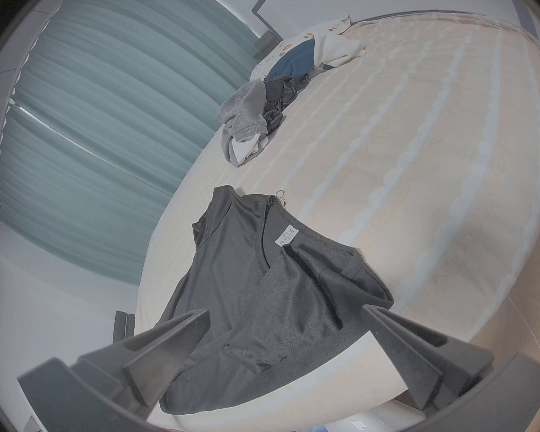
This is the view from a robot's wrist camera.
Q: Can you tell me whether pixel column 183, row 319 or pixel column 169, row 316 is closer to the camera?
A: pixel column 183, row 319
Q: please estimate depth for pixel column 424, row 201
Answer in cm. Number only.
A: 11.9
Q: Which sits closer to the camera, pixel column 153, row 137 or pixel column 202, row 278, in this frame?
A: pixel column 202, row 278
